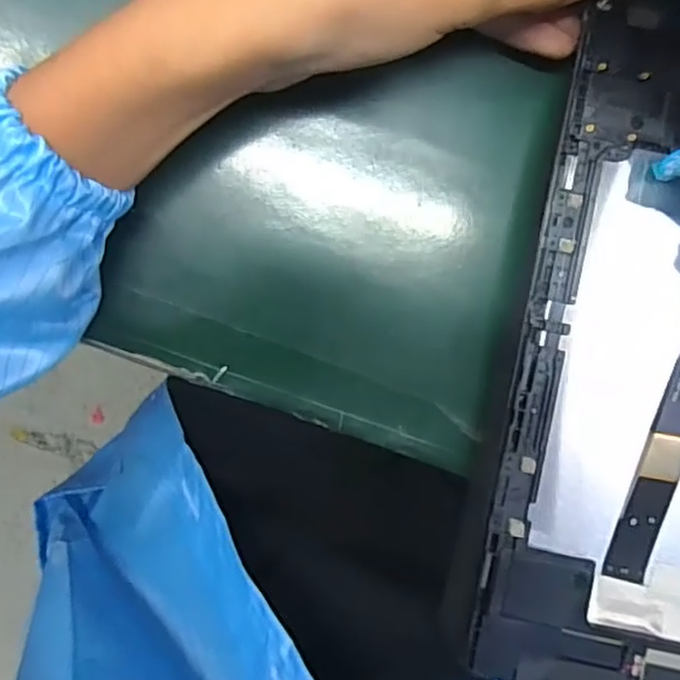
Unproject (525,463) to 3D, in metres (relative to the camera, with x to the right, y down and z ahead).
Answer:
(0.060, 0.038, 0.226)

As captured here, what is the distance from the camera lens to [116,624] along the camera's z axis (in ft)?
1.00

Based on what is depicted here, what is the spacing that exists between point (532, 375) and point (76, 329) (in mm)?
156

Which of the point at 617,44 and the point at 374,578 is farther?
the point at 374,578

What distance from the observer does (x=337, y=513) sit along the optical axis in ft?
1.16

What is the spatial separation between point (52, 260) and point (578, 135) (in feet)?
0.57

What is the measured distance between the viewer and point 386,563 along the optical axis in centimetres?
34.4

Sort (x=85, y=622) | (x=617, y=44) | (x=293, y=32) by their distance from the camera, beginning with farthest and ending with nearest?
(x=85, y=622)
(x=617, y=44)
(x=293, y=32)

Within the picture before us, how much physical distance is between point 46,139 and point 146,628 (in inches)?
9.36

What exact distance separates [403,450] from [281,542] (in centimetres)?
12.1

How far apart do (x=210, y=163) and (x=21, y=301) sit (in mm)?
85

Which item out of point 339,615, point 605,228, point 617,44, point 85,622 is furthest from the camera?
point 339,615

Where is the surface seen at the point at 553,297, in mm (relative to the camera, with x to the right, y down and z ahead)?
(71, -16, 220)

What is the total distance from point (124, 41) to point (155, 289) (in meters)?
0.10

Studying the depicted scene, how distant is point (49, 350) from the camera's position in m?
0.22

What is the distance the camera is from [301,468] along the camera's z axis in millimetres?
361

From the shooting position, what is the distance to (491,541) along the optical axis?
22.8 cm

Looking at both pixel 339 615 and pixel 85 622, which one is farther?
pixel 339 615

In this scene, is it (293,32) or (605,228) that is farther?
(605,228)

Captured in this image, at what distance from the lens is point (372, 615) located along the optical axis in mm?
330

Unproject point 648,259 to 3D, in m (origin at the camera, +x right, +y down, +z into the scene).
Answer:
(0.107, -0.029, 0.229)

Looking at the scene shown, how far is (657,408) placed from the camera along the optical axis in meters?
0.23

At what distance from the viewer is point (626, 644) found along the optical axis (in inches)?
9.26
